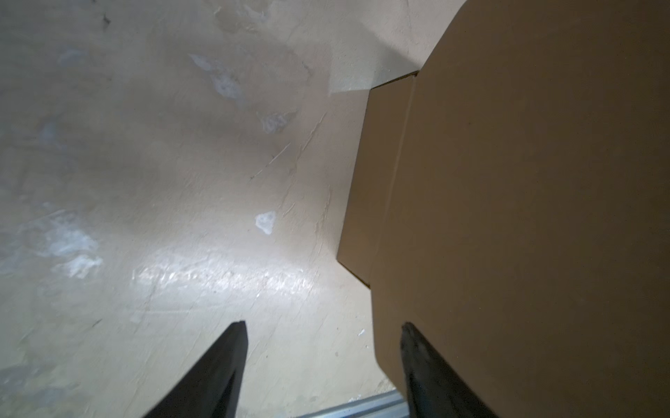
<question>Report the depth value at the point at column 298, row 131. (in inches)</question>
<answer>about 7.2 inches</answer>
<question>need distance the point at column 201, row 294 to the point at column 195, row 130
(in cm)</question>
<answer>about 10.6 centimetres</answer>
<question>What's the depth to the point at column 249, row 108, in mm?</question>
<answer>about 163 millimetres</answer>
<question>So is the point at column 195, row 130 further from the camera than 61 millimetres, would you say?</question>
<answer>yep</answer>
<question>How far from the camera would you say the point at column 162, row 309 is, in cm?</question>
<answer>about 15.8 centimetres</answer>
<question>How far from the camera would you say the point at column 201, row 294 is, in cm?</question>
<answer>about 16.8 centimetres</answer>
